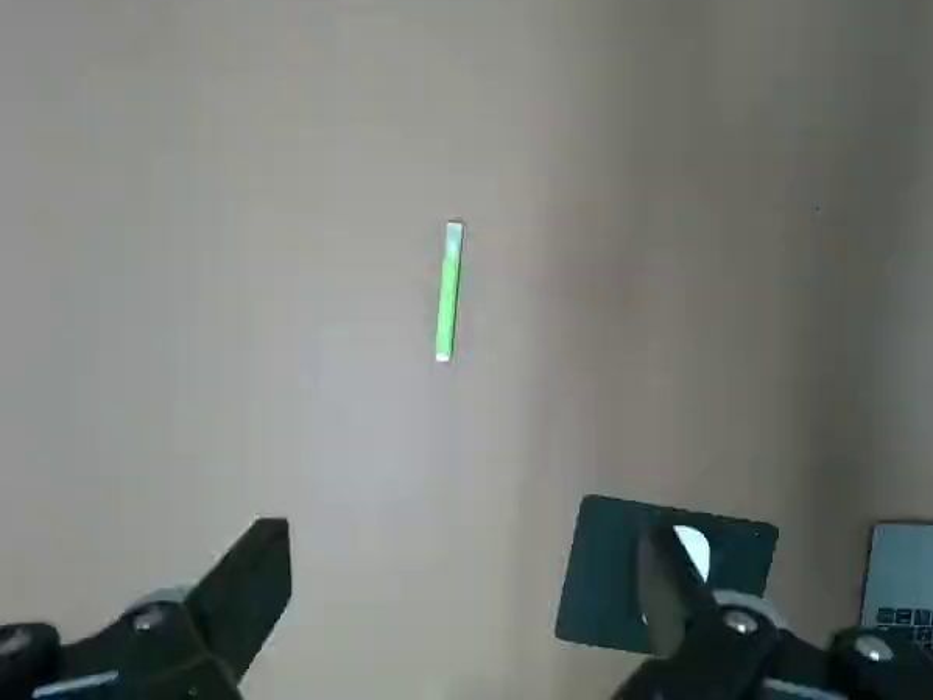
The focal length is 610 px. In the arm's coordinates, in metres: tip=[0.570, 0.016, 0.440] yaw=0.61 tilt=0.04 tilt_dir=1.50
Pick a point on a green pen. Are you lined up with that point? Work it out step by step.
Green pen: pixel (455, 228)
Where the gripper would land: (488, 344)
Offset right in the picture ≈ -0.031 m
Offset up in the picture ≈ 0.112 m
Picture right, in the arm's axes = (cos(yaw), sin(yaw)) = (cos(0.61), sin(0.61)) = (0.820, 0.573)
Picture up, in the arm's axes = (-sin(yaw), cos(yaw)) = (-0.573, 0.820)
Move = offset right × picture right + offset up × picture up = -0.031 × (0.820, 0.573) + 0.112 × (-0.573, 0.820) = (-0.090, 0.074) m
Goal = tip + move = (0.570, 0.016) + (-0.090, 0.074) = (0.480, 0.090) m
Length of the move = √((-0.090)² + 0.074²) = 0.117 m
Lined up (within 0.02 m)? 0.117 ≥ 0.02, so no
